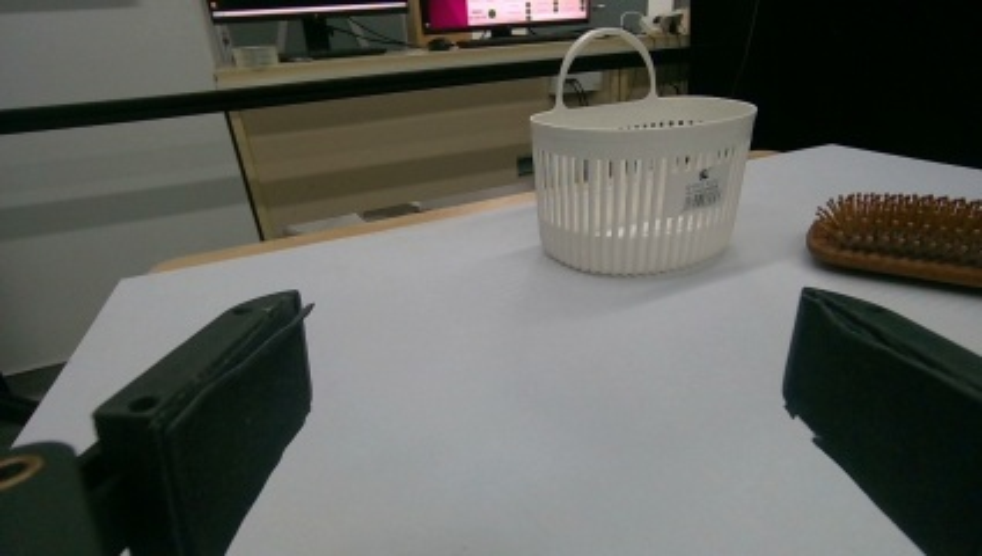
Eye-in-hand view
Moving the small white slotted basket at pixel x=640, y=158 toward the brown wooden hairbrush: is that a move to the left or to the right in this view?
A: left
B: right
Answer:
B
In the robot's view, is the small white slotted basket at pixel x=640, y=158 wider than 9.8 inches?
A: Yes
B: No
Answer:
B
